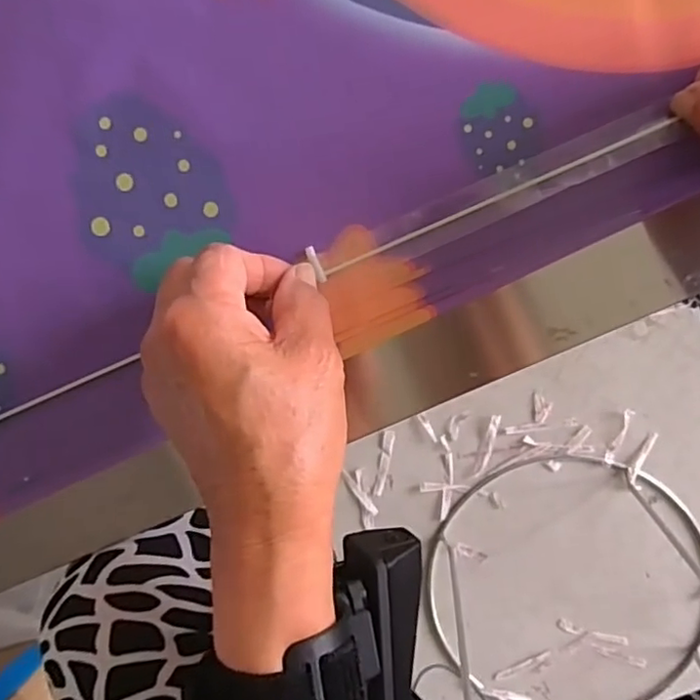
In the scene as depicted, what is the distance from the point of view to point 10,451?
30.9 cm

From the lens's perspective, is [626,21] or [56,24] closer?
[626,21]

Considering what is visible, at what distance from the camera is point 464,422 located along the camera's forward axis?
747 millimetres

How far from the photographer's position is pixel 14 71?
27.5 centimetres

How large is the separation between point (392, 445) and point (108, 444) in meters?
0.498

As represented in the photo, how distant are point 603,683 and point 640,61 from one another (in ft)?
2.573

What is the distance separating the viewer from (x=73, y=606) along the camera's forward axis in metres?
0.297

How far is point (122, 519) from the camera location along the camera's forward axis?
41.8 centimetres

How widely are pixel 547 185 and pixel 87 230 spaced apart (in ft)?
0.694

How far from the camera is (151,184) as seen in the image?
279mm

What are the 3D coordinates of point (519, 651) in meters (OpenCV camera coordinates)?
(0.221, 0.388, 0.786)

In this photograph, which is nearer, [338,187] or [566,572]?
[338,187]

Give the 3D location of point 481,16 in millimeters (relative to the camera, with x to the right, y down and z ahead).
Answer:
(56, -142, 246)

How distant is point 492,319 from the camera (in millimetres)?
549

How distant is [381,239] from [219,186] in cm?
7.8

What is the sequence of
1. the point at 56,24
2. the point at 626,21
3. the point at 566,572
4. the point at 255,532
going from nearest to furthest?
the point at 255,532, the point at 626,21, the point at 56,24, the point at 566,572

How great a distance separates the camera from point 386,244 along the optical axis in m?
0.267

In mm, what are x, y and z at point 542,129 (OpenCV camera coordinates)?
(84, -96, 252)

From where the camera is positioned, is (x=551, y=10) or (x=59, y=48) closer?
(x=551, y=10)

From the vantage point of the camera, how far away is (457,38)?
248 millimetres

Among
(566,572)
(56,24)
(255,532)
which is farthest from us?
(566,572)

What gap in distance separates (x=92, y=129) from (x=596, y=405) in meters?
0.632
